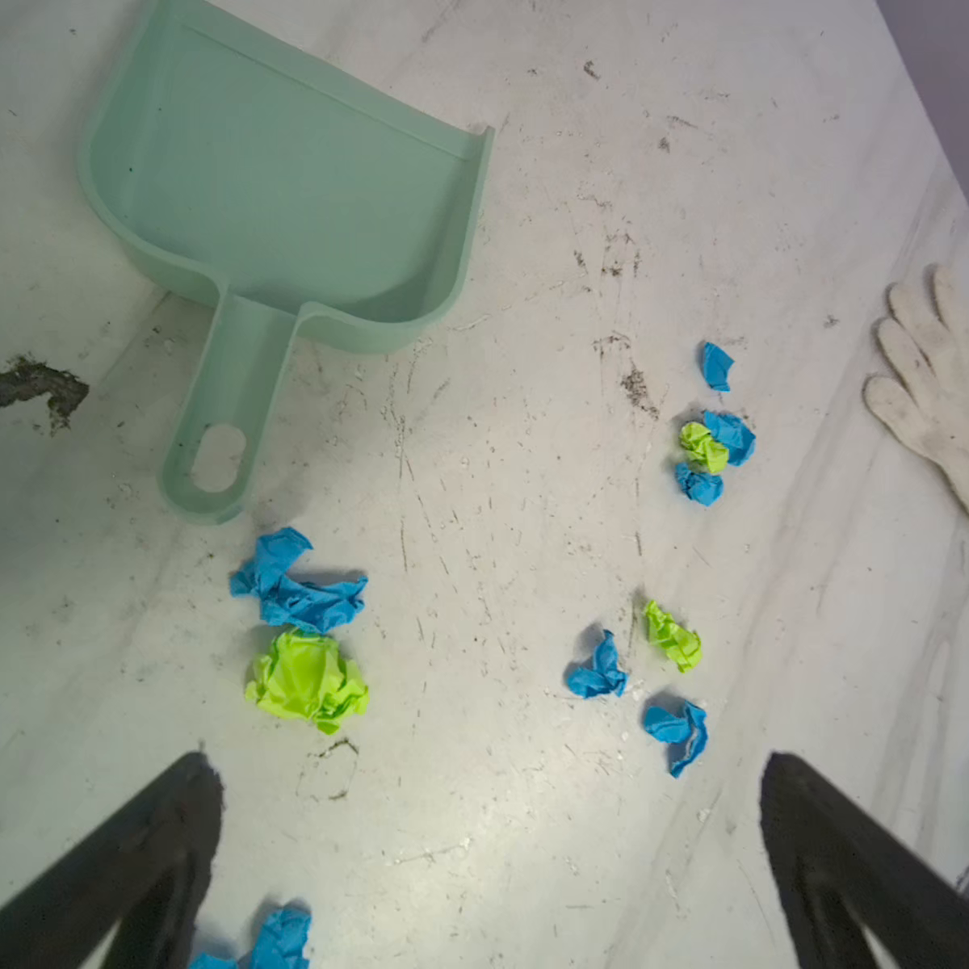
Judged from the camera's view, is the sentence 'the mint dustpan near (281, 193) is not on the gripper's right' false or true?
true
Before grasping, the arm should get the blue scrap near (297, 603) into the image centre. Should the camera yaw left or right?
left
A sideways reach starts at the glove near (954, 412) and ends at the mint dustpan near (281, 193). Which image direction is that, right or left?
left
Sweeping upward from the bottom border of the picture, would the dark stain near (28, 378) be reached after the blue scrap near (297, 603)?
yes
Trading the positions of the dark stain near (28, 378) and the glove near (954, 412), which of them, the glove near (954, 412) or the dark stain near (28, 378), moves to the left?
the glove
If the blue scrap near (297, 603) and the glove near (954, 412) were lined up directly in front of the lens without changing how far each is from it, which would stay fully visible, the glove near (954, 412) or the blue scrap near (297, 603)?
the blue scrap
